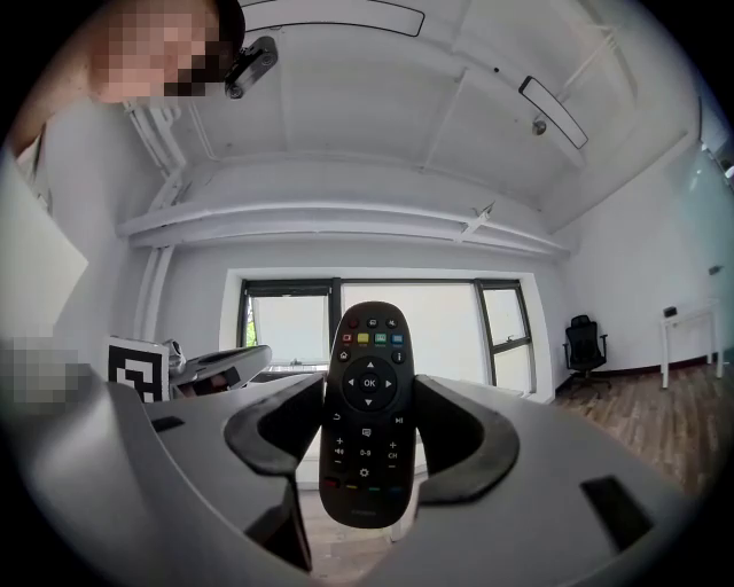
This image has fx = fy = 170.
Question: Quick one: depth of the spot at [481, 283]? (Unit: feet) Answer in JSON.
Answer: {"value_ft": 6.3}

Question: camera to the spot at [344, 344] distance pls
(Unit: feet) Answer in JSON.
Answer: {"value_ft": 0.4}

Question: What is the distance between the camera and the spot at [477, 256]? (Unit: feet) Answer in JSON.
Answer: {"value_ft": 5.6}

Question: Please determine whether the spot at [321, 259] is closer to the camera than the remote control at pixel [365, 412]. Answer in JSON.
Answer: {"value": false}

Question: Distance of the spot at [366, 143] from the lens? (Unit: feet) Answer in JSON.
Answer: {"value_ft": 5.3}

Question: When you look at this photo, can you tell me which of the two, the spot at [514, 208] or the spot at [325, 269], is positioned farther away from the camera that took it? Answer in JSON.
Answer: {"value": "spot at [514, 208]"}

